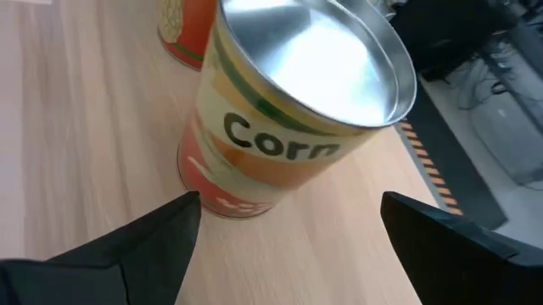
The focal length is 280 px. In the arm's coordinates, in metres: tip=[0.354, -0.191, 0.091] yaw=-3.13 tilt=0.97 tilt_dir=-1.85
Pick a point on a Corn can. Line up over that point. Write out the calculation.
Corn can: at (293, 110)
Where the gripper would land: (252, 233)
Offset right in the image ~ -0.019 m (measured parallel to the ground, though from here the point appears right of the landing spot)
Offset up in the image ~ 0.012 m
Image right, in the arm's axes = (cos(yaw), sin(yaw)) = (cos(-3.13), sin(-3.13)) = (-1.000, -0.012)
Image up, in the arm's axes = (-sin(yaw), cos(yaw)) = (0.012, -1.000)
Move = offset right * image right + offset up * image up = -0.019 * (-1.000, -0.012) + 0.012 * (0.012, -1.000) = (0.019, -0.012) m
Goal = tip + move = (0.354, -0.191) + (0.019, -0.012) = (0.373, -0.203) m
Length of the move = sqrt(0.019**2 + (-0.012)**2) = 0.022 m
Already lined up (within 0.02 m)? 0.022 >= 0.02, so no
